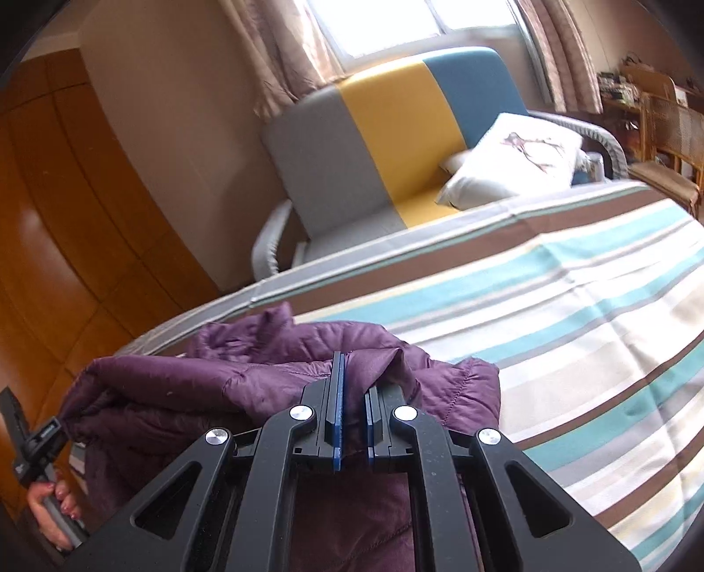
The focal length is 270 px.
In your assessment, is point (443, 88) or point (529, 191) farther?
point (443, 88)

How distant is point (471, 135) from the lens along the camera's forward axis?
869 mm

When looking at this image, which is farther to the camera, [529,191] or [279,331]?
[529,191]

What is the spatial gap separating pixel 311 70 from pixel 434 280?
3.617 feet

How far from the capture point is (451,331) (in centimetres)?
25.4

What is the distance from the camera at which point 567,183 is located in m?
0.50

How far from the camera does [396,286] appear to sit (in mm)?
340

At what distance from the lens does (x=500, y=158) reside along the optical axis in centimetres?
57.6

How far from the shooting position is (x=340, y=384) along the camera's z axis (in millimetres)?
94

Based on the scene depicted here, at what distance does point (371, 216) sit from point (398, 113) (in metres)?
0.43

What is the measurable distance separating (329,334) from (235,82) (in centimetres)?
138.3

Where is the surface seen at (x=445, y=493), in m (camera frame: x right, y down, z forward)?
(0.021, 0.045, 0.045)

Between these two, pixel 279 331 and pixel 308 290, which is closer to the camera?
pixel 279 331

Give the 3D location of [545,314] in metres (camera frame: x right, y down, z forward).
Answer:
(0.187, 0.021, 0.212)

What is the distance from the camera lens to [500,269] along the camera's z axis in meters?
0.28

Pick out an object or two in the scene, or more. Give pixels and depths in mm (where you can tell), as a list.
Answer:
- jacket [228, 377]
- white cushion [515, 158]: 551 mm

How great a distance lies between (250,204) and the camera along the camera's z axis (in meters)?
1.37

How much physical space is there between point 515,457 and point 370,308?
0.929ft
